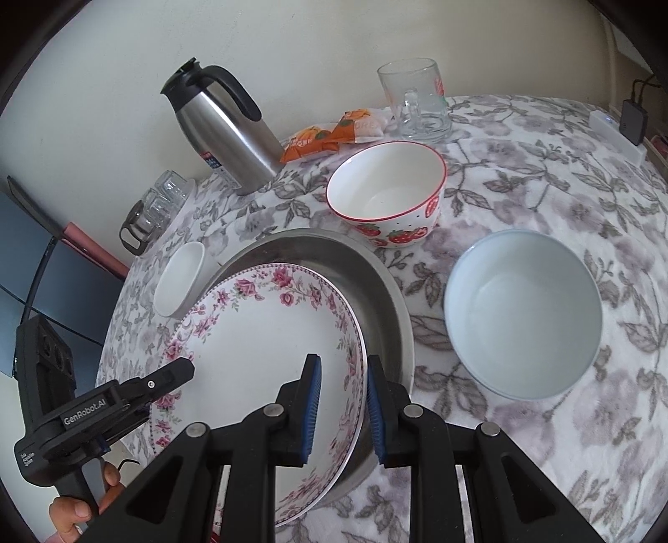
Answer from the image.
excess range of point x=141, y=287 relative to point x=290, y=351 (mm):
318
depth to point x=159, y=219 (mm):
519
point x=367, y=189 distance from lens (mm):
271
straight-line distance point x=268, y=145 to point x=141, y=287 (mm):
452
point x=546, y=268 range from camera (mm):
141
camera-nearest of point x=268, y=145 and point x=171, y=260:
point x=171, y=260
